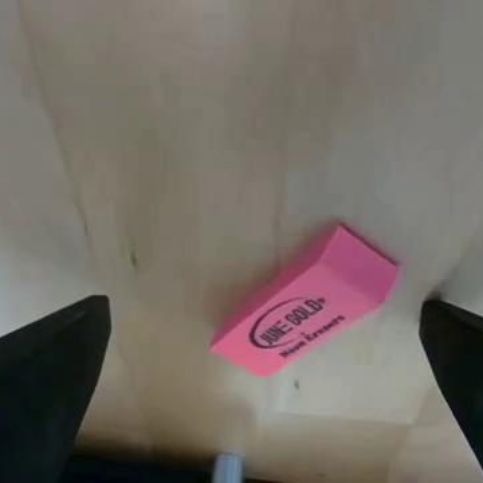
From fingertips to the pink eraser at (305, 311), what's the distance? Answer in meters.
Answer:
0.010 m
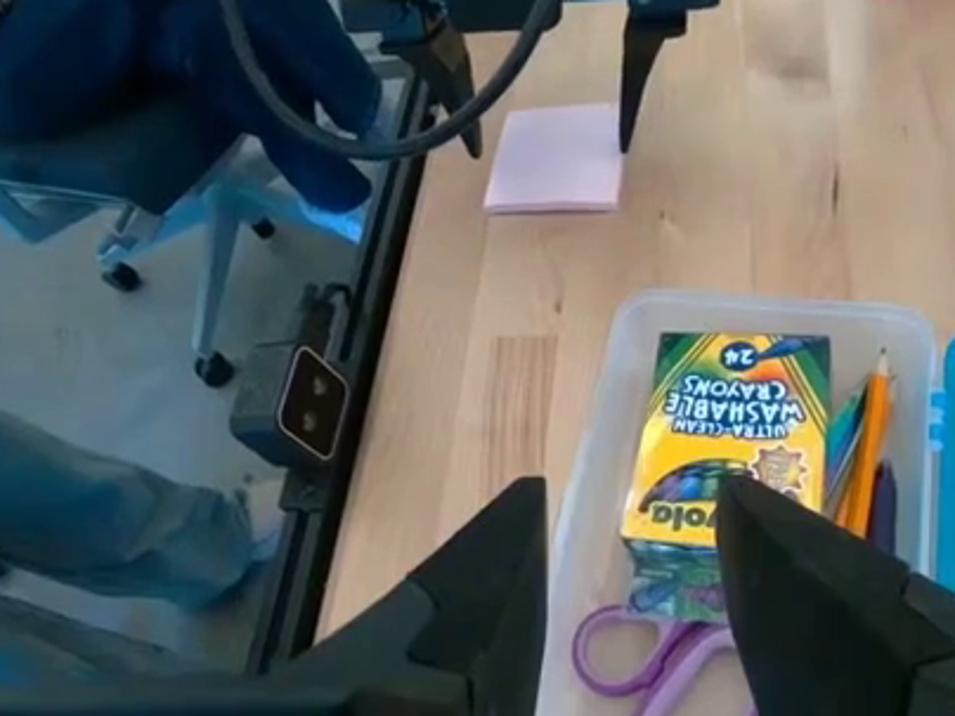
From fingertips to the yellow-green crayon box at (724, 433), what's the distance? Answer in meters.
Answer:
0.193 m
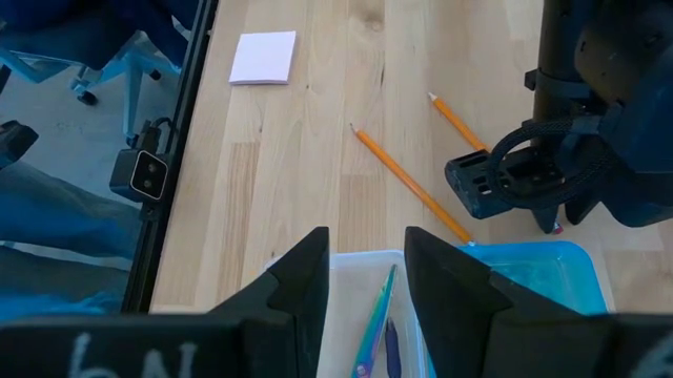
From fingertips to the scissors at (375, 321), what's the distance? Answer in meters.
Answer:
0.212 m
